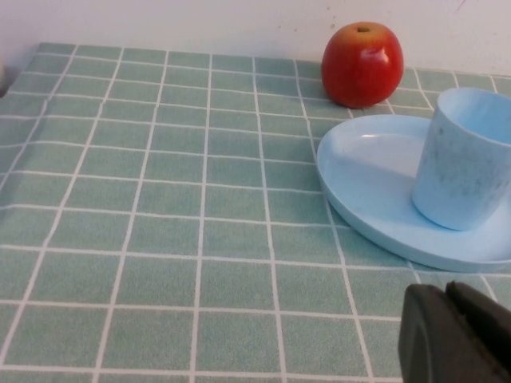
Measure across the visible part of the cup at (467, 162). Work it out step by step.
Real size: about 10.4 cm
Endpoints: (451, 229), (486, 91)
Size in the image = sqrt((486 - 451)^2 + (229 - 91)^2) = 142 px
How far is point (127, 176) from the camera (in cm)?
38.0
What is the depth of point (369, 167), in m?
0.420
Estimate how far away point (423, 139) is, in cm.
45.9
